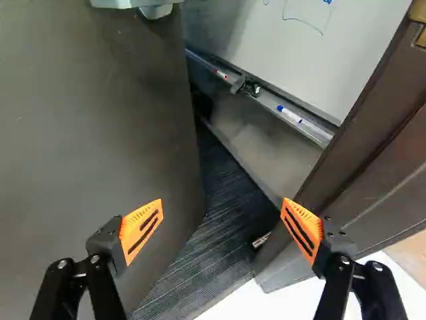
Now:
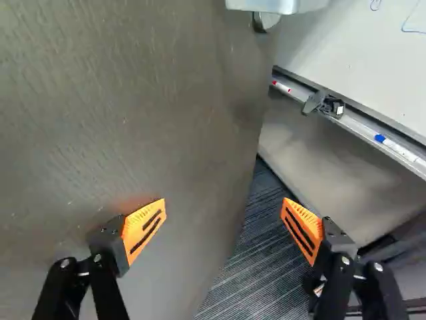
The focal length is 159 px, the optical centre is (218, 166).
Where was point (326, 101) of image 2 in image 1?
[249, 83]
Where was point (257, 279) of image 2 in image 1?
[209, 241]
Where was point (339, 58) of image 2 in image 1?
[252, 47]
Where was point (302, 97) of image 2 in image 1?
[232, 81]
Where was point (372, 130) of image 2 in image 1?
[276, 102]
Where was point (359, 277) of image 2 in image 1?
on the gripper
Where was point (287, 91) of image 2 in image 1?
[224, 77]
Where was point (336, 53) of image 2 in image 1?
[250, 43]
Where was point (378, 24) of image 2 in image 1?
[269, 16]
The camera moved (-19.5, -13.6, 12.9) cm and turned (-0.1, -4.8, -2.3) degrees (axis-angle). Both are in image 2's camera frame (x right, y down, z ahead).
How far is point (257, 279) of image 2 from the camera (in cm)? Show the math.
In image 1: (209, 241)
Lens distortion: small
Corrected for the turn = (209, 241) rotated by (0.1, 4.8, 2.3) degrees = (219, 240)
Parallax in y = 240 - 279 = -39 px
Pixels from centre = 240 - 166 = 74 px
Depth = (focal length × move down - pixels from centre × move ahead) / parallax = (159 × (-13.6) - 74 × 12.9) / (-39) = (-2162.4 - 954.6) / (-39) = -3117 / (-39) = 79.9 cm
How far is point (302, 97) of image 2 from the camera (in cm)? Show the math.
In image 1: (232, 81)
Lens distortion: small
Corrected for the turn = (232, 81) rotated by (0.1, 4.8, 2.3) degrees = (249, 81)
Parallax in x = 249 - 302 = -53 px
Pixels from centre = 249 - 218 = 31 px
Depth = (focal length × move right - pixels from centre × move ahead) / parallax = (159 × (-19.5) - 31 × 12.9) / (-53) = (-3100.5 - 399.9) / (-53) = -3500.4 / (-53) = 66.0 cm
